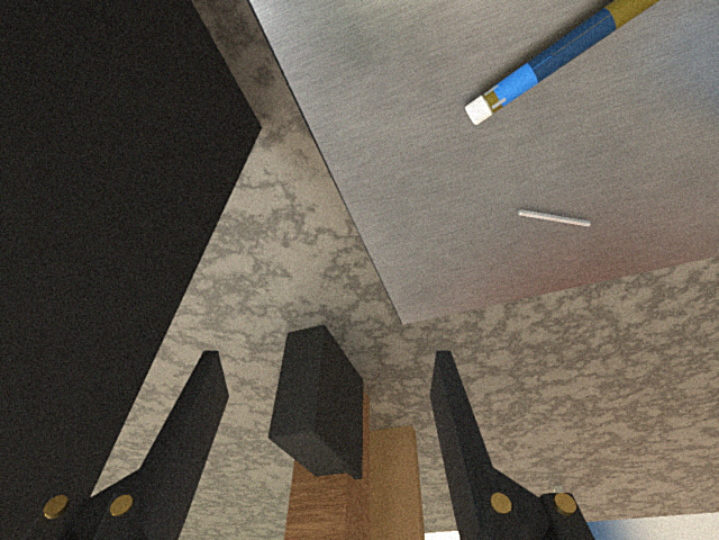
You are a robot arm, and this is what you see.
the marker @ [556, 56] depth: 0.203 metres
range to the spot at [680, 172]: 0.262 metres
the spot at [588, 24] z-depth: 0.196 metres
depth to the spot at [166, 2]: 0.731 metres
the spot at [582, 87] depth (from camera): 0.225 metres
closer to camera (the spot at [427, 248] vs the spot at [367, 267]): the spot at [427, 248]
